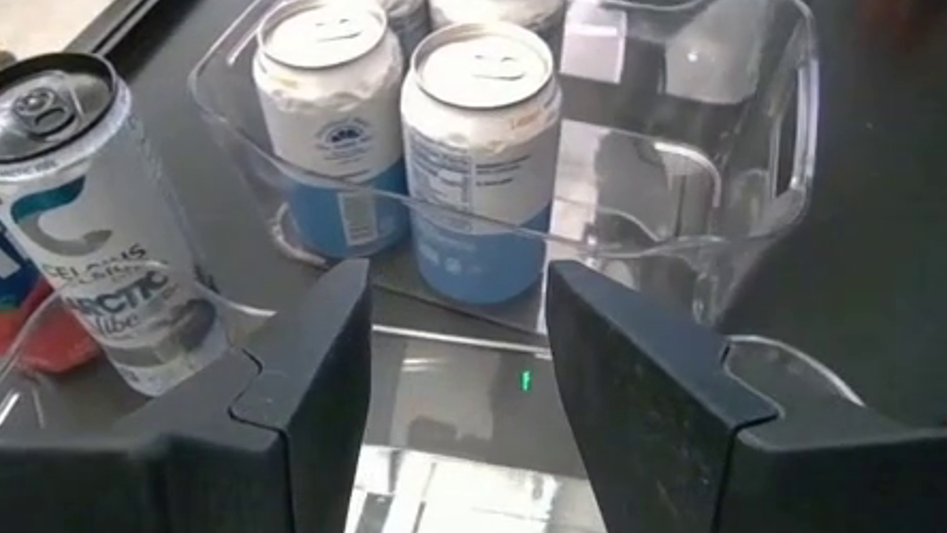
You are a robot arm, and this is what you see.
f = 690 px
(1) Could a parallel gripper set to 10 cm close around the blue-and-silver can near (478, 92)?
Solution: yes
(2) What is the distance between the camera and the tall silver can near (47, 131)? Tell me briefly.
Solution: It's roughly 22.0 cm from the lens.
